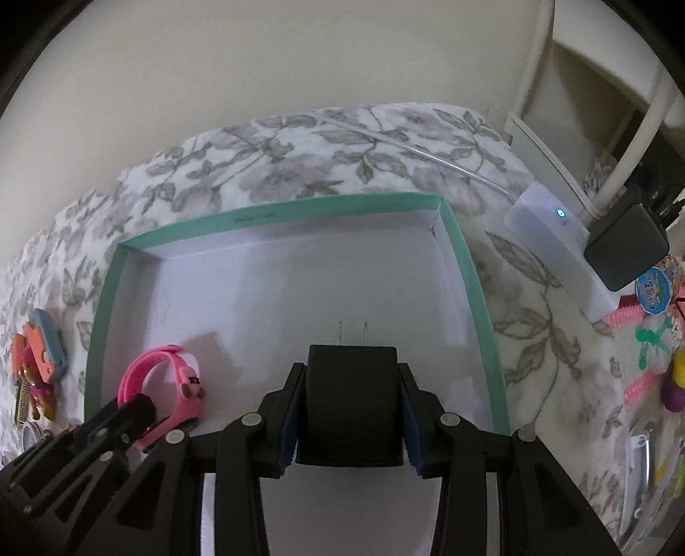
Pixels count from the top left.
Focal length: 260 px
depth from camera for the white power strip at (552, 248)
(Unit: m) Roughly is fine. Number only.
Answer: 0.14
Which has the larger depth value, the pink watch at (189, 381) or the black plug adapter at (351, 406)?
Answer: pink watch
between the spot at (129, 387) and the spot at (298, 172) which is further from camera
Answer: spot at (298, 172)
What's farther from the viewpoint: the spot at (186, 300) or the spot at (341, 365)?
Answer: spot at (186, 300)
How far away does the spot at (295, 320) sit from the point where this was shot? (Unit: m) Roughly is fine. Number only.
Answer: 0.14
